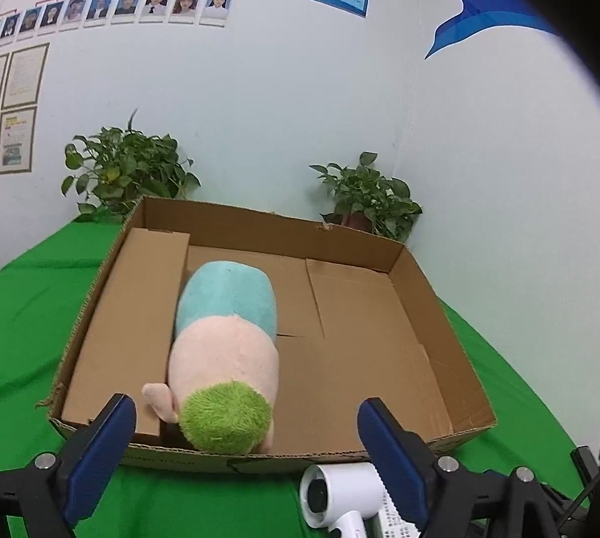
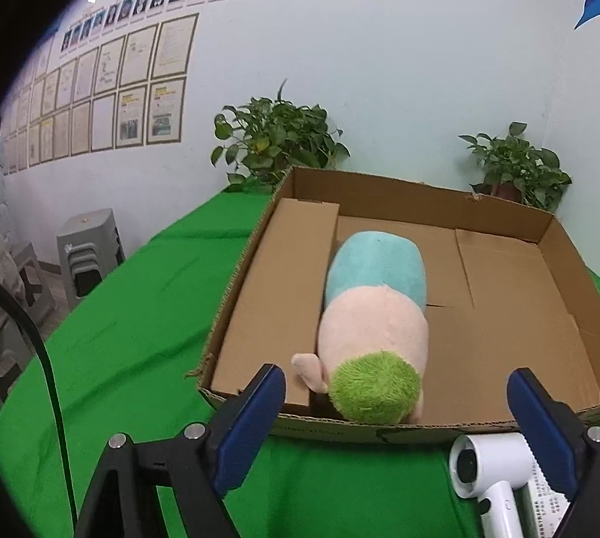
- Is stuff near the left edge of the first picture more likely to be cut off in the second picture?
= no
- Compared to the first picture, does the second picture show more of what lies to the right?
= no
